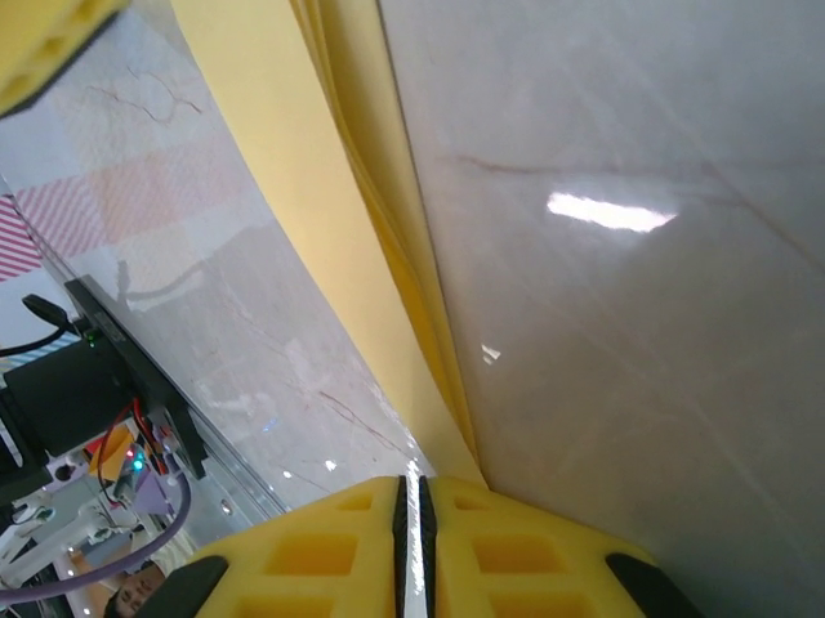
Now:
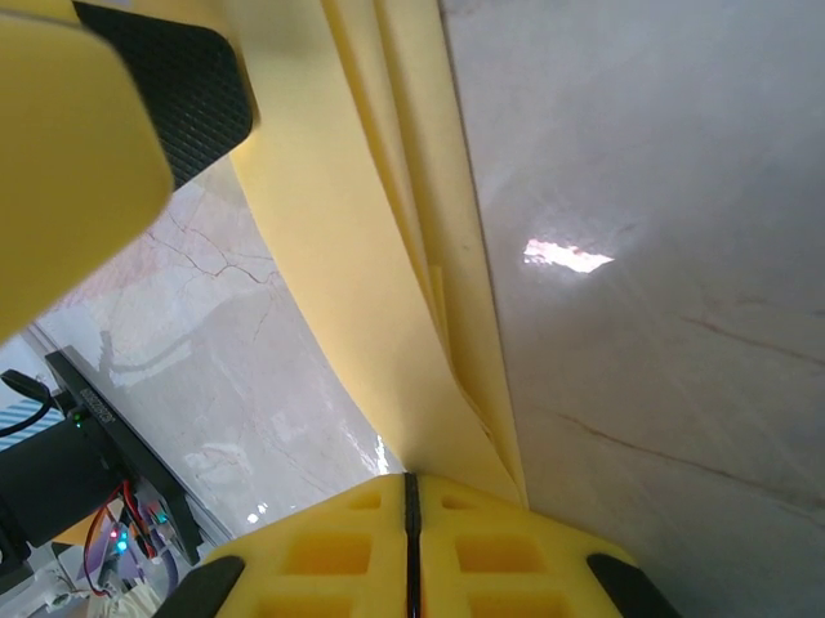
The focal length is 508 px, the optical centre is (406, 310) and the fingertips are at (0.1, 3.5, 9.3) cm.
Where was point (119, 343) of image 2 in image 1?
[134, 271]
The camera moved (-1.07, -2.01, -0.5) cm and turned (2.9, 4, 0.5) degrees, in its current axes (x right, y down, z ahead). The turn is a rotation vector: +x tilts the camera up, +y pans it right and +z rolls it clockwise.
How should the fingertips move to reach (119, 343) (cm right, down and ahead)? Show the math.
Same point in image 1: (134, 271)
Lens distortion: small
With the camera's turn undone = (134, 271) rotated by (-2.9, -4, -0.5) degrees = (87, 298)
Parallax in y = 298 - 343 = -45 px
Pixels from centre = 298 - 310 = -12 px
Depth = (focal length * move down - pixels from centre * move ahead) / parallax = (508 * (-2.01) - (-12) * (-0.5)) / (-45) = (-1021.08 - 6) / (-45) = -1027.08 / (-45) = 22.8 cm
Right of the camera ≈ -13.0 cm
Down from the camera ≈ 1.5 cm
Offset = (right, down, depth) - fingertips = (-13.0, 1.5, 22.8) - (0.1, 3.5, 9.3) = (-13.1, -2.0, 13.5) cm
Would closing now pinch that exact spot? no
